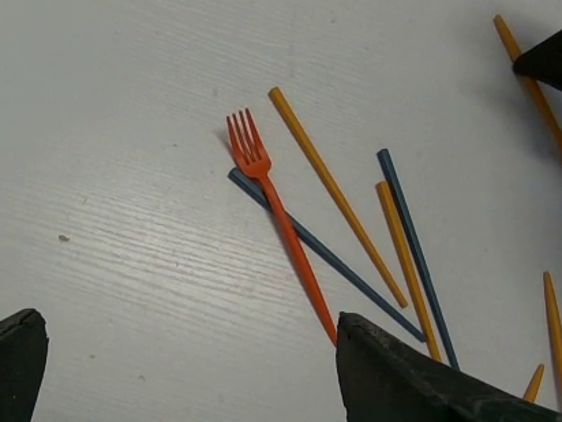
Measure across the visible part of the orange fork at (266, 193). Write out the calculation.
True span: about 15.7 cm
Edges: (233, 115), (319, 319)
Span in the image = sqrt((319 - 233)^2 + (319 - 115)^2) = 221 px
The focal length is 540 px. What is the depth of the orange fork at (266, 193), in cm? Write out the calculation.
Depth = focal length * true span / span in the image = 540 * 15.7 / 221 = 38.4 cm
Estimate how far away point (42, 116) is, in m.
0.367
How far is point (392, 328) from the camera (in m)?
0.387
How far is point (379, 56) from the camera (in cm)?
42.7
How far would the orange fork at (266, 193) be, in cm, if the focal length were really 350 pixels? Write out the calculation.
Depth = focal length * true span / span in the image = 350 * 15.7 / 221 = 24.9 cm
